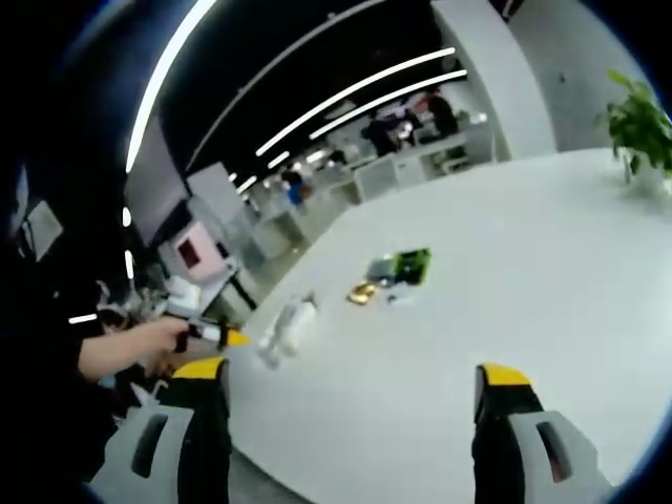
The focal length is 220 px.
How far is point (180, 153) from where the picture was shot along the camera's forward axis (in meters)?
2.854

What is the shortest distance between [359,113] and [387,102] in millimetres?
690

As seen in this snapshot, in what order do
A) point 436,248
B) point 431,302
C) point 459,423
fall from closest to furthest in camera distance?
point 459,423, point 431,302, point 436,248

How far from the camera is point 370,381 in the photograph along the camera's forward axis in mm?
291

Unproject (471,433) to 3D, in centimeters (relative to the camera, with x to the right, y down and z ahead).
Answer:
(13.1, 18.3, 16.0)

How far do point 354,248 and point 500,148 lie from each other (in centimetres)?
271.5

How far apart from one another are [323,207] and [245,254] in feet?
7.390

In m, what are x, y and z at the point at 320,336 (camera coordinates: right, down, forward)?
(-0.059, 0.149, 0.433)

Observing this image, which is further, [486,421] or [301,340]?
[301,340]

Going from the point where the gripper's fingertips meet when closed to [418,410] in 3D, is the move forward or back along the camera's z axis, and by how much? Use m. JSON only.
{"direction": "forward", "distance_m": 0.092}

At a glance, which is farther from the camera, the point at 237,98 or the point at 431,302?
the point at 237,98

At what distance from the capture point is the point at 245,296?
3.026 ft

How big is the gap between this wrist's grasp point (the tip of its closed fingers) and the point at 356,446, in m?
0.191

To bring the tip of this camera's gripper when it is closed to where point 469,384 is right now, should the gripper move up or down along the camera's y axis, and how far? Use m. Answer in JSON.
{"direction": "down", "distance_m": 0.093}

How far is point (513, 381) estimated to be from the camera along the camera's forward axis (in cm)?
6.3

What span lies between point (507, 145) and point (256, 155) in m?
5.392

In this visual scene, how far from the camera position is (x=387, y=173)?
1867mm

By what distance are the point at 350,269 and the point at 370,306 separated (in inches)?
7.75

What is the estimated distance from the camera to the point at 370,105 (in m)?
3.977

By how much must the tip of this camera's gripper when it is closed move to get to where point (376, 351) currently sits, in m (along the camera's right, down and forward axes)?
(0.031, 0.087, 0.210)

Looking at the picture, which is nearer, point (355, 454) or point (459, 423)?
point (459, 423)

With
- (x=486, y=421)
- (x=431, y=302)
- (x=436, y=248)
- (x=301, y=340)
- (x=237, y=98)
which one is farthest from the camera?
(x=237, y=98)

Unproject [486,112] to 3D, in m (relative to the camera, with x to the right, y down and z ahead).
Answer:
(1.738, -1.910, 1.955)

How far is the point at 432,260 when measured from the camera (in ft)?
1.536

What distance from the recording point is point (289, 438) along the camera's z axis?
0.249 meters

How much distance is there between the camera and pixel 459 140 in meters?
2.076

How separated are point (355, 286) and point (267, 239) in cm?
368.4
